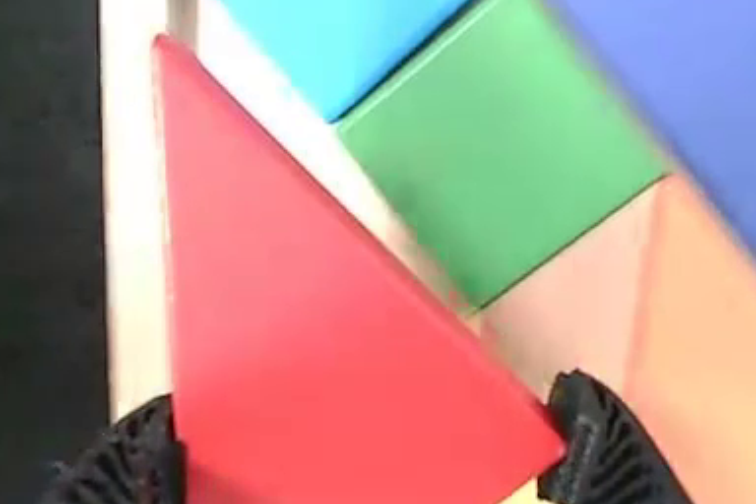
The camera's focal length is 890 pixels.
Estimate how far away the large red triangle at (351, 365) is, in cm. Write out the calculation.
True span: about 4.3 cm
Endpoints: (173, 378), (492, 356)
Span in pixels = sqrt((492 - 173)^2 + (378 - 356)^2) = 320 px
Distance = focal length * true span / span in pixels = 890 * 4.3 / 320 = 12.0 cm
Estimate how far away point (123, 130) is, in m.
0.147
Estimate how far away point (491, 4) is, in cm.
13.0
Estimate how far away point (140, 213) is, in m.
0.151
